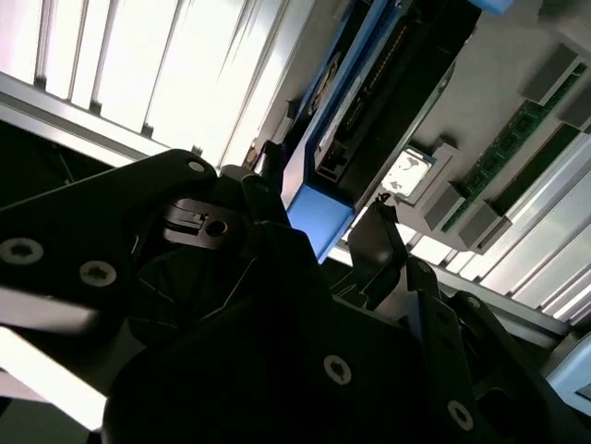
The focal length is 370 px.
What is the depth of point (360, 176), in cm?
12.4
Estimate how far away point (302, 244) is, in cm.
9.2
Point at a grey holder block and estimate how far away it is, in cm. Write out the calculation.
Location: (446, 201)
Edges: (427, 223), (456, 190)
Apparent span = sqrt((456 - 427)^2 + (223 - 190)^2) = 44 px
True span: about 3.3 cm
Distance = focal length * true span / apparent span = 370 * 3.3 / 44 = 27.8 cm
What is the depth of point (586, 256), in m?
0.326
